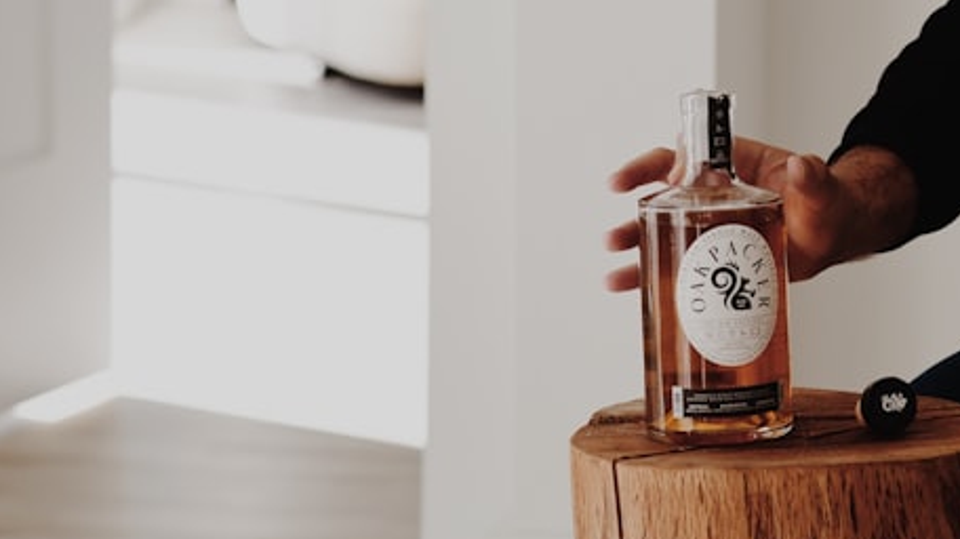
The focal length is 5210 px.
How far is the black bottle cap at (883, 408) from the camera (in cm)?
306.2
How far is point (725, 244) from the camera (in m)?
3.00
